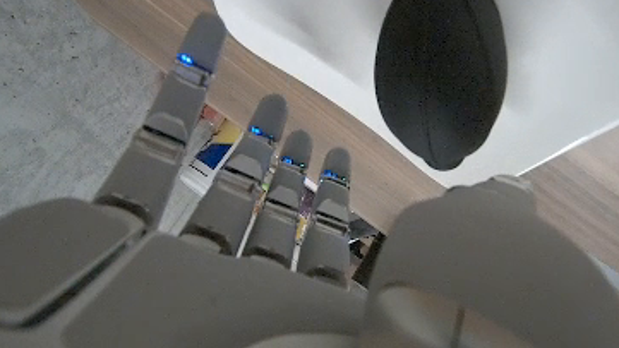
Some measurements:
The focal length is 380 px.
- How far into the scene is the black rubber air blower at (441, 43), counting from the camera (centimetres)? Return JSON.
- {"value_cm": 12.6}
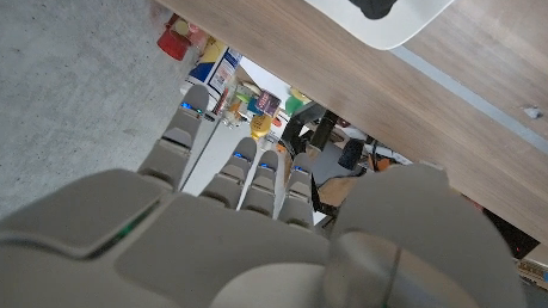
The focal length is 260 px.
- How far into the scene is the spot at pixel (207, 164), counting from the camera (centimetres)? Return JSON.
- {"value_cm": 229.4}
